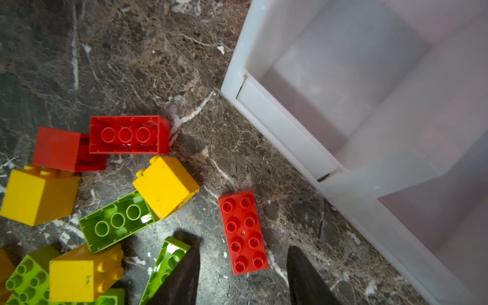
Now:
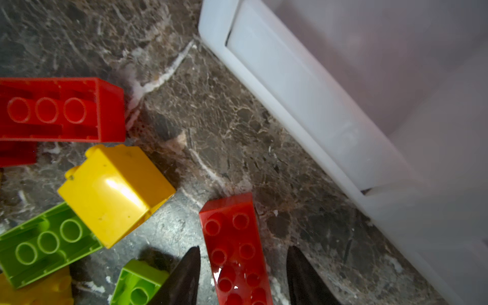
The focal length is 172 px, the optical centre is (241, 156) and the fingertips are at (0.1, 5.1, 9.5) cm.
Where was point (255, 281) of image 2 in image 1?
[255, 244]
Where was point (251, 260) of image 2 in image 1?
[252, 229]
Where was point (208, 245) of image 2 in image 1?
[224, 220]
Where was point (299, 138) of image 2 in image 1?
[281, 151]
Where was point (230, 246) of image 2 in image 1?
[239, 220]
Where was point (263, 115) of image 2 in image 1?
[258, 136]
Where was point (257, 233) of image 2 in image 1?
[256, 213]
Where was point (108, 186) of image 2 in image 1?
[164, 179]
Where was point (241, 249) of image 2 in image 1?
[245, 221]
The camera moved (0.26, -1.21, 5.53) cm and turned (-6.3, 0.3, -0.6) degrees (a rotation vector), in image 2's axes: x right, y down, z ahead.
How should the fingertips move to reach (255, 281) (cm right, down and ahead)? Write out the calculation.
In image 1: (255, 244)
Lens distortion: small
With the camera's turn undone = (255, 244) rotated by (6.3, -0.3, 0.6) degrees = (253, 221)
Shift in y = 221 - 281 = -60 px
Pixels from centre = 221 - 156 = 65 px
Depth = (focal length * move down - pixels from centre * move ahead) / shift = (172 * (-1.21) - 65 * 5.53) / (-60) = (-208.12 - 359.45) / (-60) = -567.57 / (-60) = 9.5 cm
Right of the camera: about 0.7 cm
Down from the camera: about 6.4 cm
Offset = (right, down, depth) - fingertips = (0.7, 6.4, 9.5) - (0.1, 5.1, 9.5) = (0.6, 1.3, 0.0) cm
Would the fingertips close on that exact spot? maybe
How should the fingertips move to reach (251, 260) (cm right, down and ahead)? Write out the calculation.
In image 1: (252, 229)
Lens distortion: small
With the camera's turn undone = (252, 229) rotated by (6.3, -0.3, 0.6) degrees = (250, 208)
Shift in y = 208 - 260 = -52 px
Pixels from centre = 208 - 156 = 52 px
Depth = (focal length * move down - pixels from centre * move ahead) / shift = (172 * (-1.21) - 52 * 5.53) / (-52) = (-208.12 - 287.56) / (-52) = -495.68 / (-52) = 9.5 cm
Right of the camera: about 0.5 cm
Down from the camera: about 5.4 cm
Offset = (right, down, depth) - fingertips = (0.5, 5.4, 9.5) - (0.1, 5.1, 9.5) = (0.4, 0.3, 0.0) cm
Would the fingertips close on that exact spot? yes
